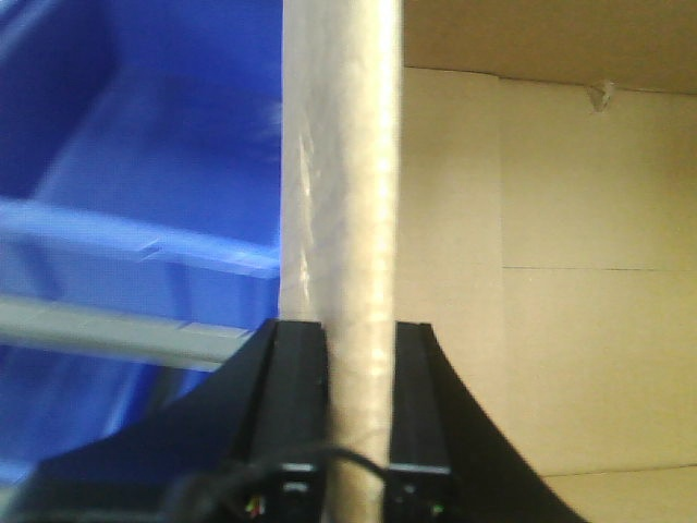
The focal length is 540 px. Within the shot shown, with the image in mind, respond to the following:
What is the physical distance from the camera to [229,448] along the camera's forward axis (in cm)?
6.8

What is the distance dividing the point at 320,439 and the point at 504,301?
267 mm

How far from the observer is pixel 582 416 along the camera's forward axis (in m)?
0.325

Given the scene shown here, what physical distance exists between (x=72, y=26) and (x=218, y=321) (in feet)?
1.249

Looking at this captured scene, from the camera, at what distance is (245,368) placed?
9.3cm

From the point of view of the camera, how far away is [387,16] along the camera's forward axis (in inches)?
3.64

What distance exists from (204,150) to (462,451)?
67.3cm

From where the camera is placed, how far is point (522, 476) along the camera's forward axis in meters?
0.070

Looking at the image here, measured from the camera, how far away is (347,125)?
97 millimetres

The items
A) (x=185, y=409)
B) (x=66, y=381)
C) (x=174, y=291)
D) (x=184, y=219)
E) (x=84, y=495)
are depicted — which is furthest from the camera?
(x=66, y=381)

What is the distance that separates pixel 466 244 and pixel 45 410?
81.0 centimetres

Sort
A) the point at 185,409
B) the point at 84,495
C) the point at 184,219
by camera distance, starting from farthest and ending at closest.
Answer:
1. the point at 184,219
2. the point at 185,409
3. the point at 84,495

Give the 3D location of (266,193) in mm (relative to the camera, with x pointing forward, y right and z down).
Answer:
(694, -90, -59)

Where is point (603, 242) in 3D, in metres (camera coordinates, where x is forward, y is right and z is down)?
(0.350, 0.173, 0.002)

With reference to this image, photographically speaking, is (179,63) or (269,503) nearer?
(269,503)

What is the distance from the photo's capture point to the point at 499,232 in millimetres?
333

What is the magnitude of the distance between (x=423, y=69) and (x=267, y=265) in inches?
7.61

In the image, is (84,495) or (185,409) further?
(185,409)

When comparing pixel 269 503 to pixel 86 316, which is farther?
pixel 86 316

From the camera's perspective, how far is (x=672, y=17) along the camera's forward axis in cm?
28.5

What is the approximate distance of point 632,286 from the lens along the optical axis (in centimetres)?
34.6

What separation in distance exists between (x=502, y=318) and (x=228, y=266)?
0.708 ft

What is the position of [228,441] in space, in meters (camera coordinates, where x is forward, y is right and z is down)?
(0.070, -0.014, 0.026)
